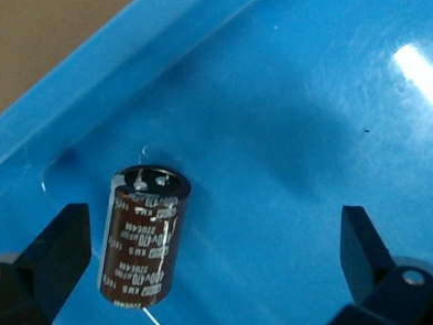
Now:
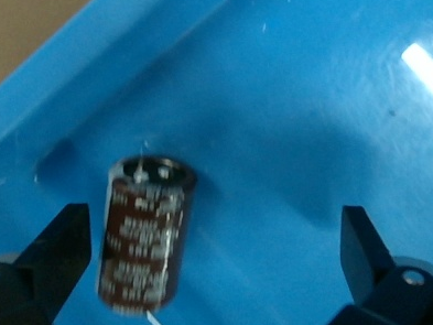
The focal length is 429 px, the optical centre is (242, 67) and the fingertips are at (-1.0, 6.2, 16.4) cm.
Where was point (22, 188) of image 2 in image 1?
[30, 193]
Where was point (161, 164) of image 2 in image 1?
[158, 174]
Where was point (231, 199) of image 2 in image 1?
[222, 204]
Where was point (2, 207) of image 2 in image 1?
[13, 210]
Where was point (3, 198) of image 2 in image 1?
[14, 202]
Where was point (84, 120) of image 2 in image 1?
[88, 131]
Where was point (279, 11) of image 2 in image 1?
[283, 23]
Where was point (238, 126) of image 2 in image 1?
[230, 137]
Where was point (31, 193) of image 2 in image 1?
[38, 197]
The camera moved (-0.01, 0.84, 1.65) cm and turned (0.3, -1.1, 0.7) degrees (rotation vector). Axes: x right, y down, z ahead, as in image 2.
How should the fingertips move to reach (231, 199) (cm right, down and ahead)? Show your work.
In image 1: (222, 204)
Lens distortion: small
With the camera's turn undone = (222, 204) rotated by (-0.3, 1.1, -0.7) degrees = (232, 207)
Shift in y = 207 - 199 = 8 px, too small to triangulate
Depth ≈ 16.3 cm
Right of the camera = (x - centre x) × depth / focal length = (231 - 242) × 16.3 / 429 = -0.4 cm
Down from the camera = (y - centre y) × depth / focal length = (199 - 67) × 16.3 / 429 = 5.0 cm
Offset = (right, down, depth) - fingertips = (-0.4, 5.0, 16.3) - (-1.0, 6.2, 16.4) = (0.6, -1.2, -0.1) cm
If I closed now, would that point be between the fingertips? maybe
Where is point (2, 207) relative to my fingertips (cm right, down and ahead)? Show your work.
In image 1: (13, 210)
Lens distortion: small
With the camera's turn undone = (13, 210) rotated by (-0.3, 1.1, -0.7) degrees = (25, 214)
Shift in x = 25 - 2 = 23 px
Pixels from centre = 25 - 242 = -217 px
Depth = (focal length × move right - pixels from centre × move ahead) / shift = (429 × (-0.01) - (-217) × 1.65) / 23 = (-4.29 - (-358.05)) / 23 = 353.76 / 23 = 15.4 cm
Right of the camera = (x - centre x) × depth / focal length = (2 - 242) × 15.4 / 429 = -8.6 cm
Down from the camera = (y - centre y) × depth / focal length = (207 - 67) × 15.4 / 429 = 5.0 cm
Offset = (right, down, depth) - fingertips = (-8.6, 5.0, 15.4) - (-1.0, 6.2, 16.4) = (-7.6, -1.2, -1.0) cm
If I closed now, would that point be between the fingertips? no
